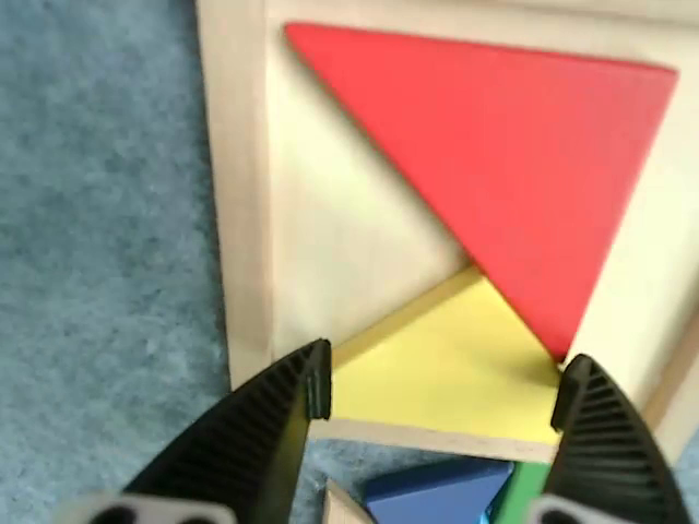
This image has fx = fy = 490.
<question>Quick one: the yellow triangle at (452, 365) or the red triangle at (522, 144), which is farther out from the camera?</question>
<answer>The yellow triangle</answer>
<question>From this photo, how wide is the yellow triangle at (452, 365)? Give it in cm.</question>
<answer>4.8cm</answer>
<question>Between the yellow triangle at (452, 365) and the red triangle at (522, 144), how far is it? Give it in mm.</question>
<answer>55mm</answer>
